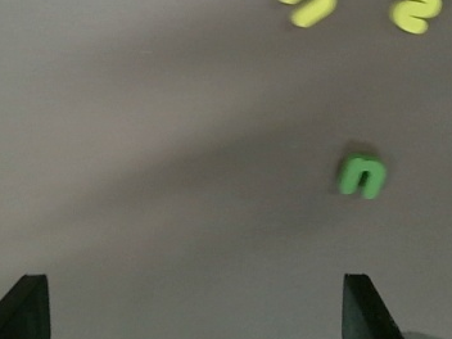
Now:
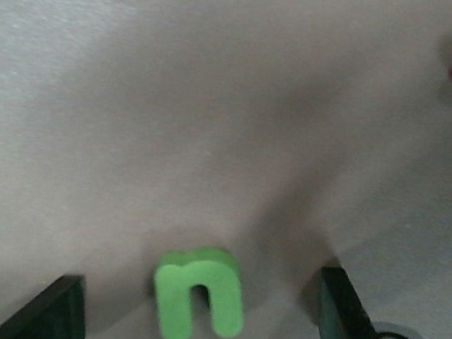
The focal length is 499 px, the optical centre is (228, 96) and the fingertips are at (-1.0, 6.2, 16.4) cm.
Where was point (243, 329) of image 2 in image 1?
[375, 196]
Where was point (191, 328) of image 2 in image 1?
[355, 189]
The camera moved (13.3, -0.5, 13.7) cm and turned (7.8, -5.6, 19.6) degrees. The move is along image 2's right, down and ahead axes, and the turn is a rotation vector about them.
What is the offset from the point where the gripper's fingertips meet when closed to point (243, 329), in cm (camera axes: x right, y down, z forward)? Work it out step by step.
In image 1: (375, 196)
Lens distortion: small
Corrected for the turn = (375, 196) rotated by (-7.8, 5.6, -19.6) degrees = (474, 204)
Shift in x = 474 - 243 = 231 px
Pixels from centre = 474 - 228 = 246 px
Depth = (focal length * move right - pixels from centre * move ahead) / shift = (499 * 13.3 - 246 * 13.7) / 231 = (6636.7 - 3370.2) / 231 = 3266.5 / 231 = 14.1 cm
Right of the camera = (x - centre x) * depth / focal length = (243 - 228) * 14.1 / 499 = 0.4 cm
Down from the camera = (y - centre y) * depth / focal length = (329 - 96) * 14.1 / 499 = 6.6 cm
Offset = (right, down, depth) - fingertips = (0.4, 6.6, 14.1) - (-1.0, 6.2, 16.4) = (1.4, 0.4, -2.3) cm
Between the fingers? yes
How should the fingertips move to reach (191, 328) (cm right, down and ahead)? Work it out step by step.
In image 1: (355, 189)
Lens distortion: small
Corrected for the turn = (355, 189) rotated by (-7.8, 5.6, -19.6) degrees = (450, 204)
Shift in x = 450 - 191 = 259 px
Pixels from centre = 450 - 228 = 222 px
Depth = (focal length * move right - pixels from centre * move ahead) / shift = (499 * 13.3 - 222 * 13.7) / 259 = (6636.7 - 3041.4) / 259 = 3595.3 / 259 = 13.9 cm
Right of the camera = (x - centre x) * depth / focal length = (191 - 228) * 13.9 / 499 = -1.0 cm
Down from the camera = (y - centre y) * depth / focal length = (328 - 96) * 13.9 / 499 = 6.5 cm
Offset = (right, down, depth) - fingertips = (-1.0, 6.5, 13.9) - (-1.0, 6.2, 16.4) = (0.0, 0.3, -2.5) cm
Between the fingers? maybe
